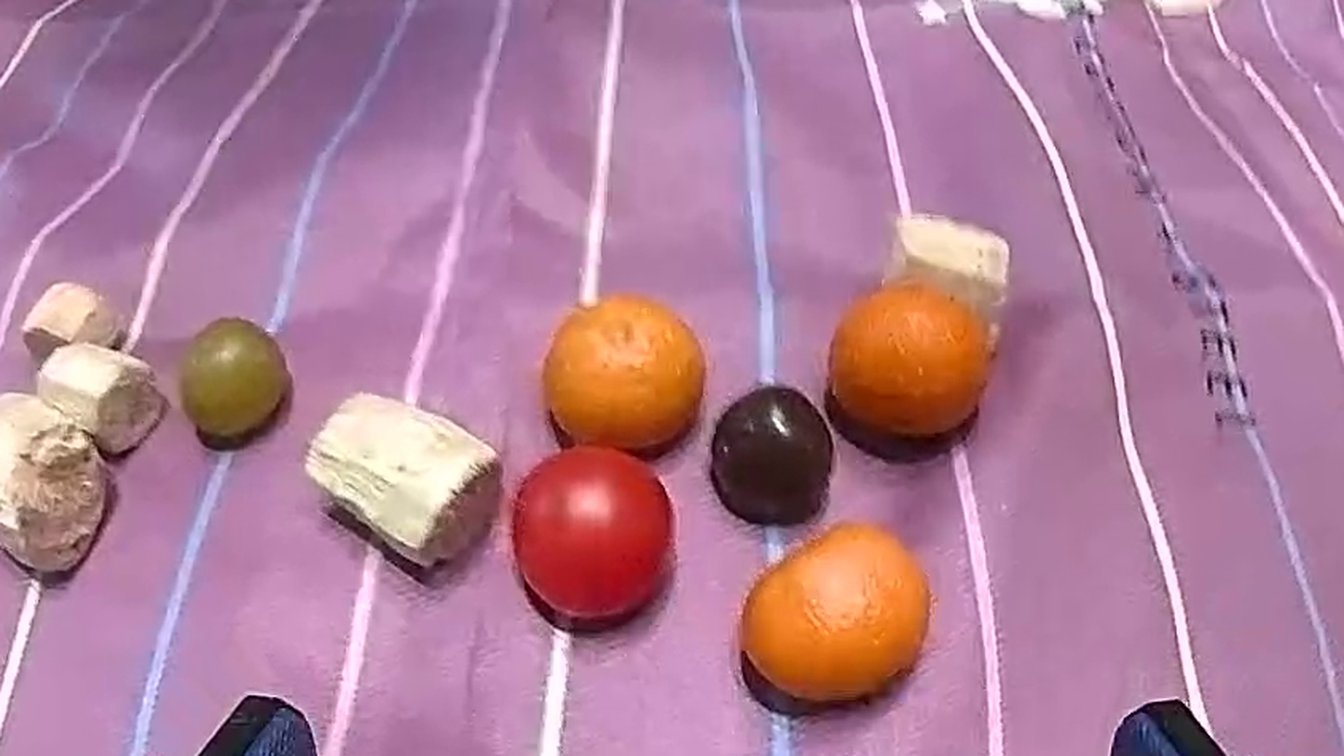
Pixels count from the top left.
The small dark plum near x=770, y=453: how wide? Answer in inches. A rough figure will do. 1 inch
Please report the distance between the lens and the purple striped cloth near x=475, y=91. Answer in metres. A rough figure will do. 0.28 metres
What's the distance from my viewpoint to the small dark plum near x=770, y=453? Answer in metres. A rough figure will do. 0.20 metres
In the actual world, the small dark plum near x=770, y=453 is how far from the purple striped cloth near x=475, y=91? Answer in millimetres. 162 millimetres
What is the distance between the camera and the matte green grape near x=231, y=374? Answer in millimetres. 199 millimetres
